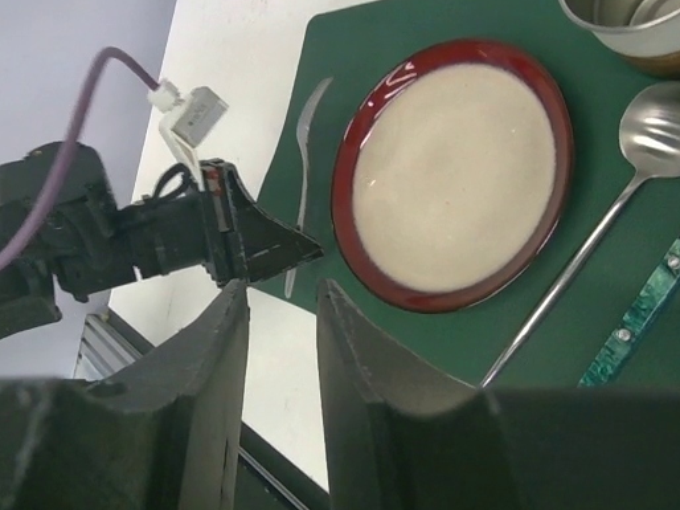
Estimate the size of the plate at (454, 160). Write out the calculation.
Actual size ≈ 19.7 cm
Edges: (355, 272), (550, 77)
Size in pixels = √((550 - 355)² + (272 - 77)²) = 276 px
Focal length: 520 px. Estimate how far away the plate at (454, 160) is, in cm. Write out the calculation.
Distance = focal length × actual size / size in pixels = 520 × 19.7 / 276 = 37.1 cm
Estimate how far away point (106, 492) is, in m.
0.045
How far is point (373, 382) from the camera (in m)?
0.077
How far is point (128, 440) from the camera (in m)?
0.046
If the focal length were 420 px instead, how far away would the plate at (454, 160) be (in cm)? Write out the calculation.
Distance = focal length × actual size / size in pixels = 420 × 19.7 / 276 = 30.0 cm
